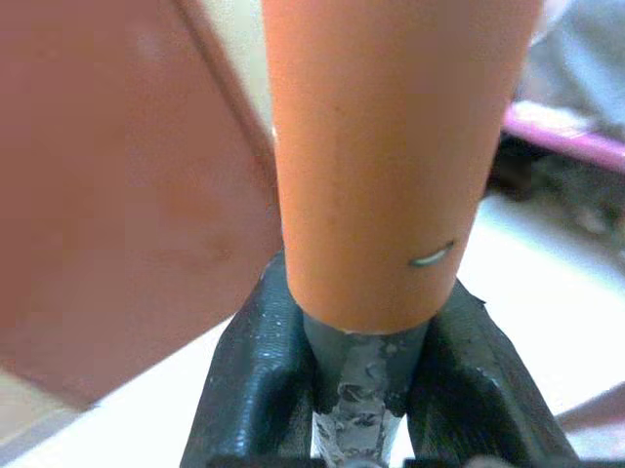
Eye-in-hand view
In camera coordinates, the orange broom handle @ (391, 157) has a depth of 5.0 centimeters.
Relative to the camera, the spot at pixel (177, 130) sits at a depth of 84.2 centimeters.
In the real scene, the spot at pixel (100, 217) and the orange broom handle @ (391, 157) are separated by 94.3 centimeters, point to point.
